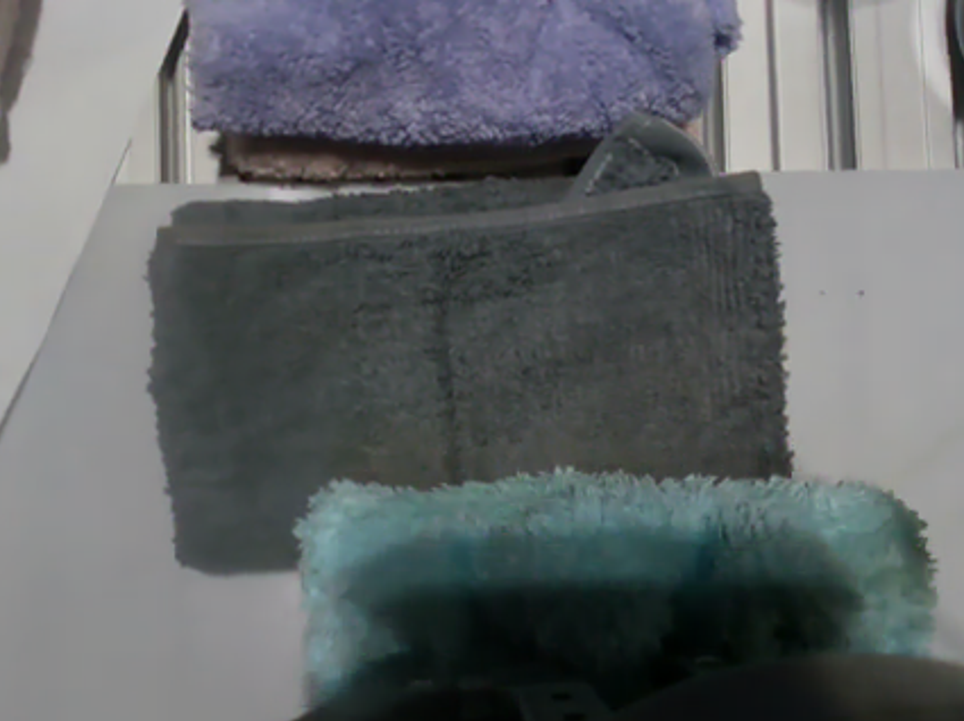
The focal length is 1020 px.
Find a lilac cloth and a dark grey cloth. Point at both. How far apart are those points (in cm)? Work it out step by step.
Lilac cloth: pixel (375, 71), depth ≈ 29.3 cm
Dark grey cloth: pixel (475, 332), depth ≈ 30.7 cm
Difference in the image plane ≈ 7.9 cm
Depth difference = 30.7 − 29.3 = 1.4 cm
Total distance = √(difference in the image plane² + depth difference²) = √(7.9² + 1.4²) = 8.0 cm
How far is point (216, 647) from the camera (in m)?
0.339
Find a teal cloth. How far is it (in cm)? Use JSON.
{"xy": [627, 581], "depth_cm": 15.6}
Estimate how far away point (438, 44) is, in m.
0.290
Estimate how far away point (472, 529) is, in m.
0.160
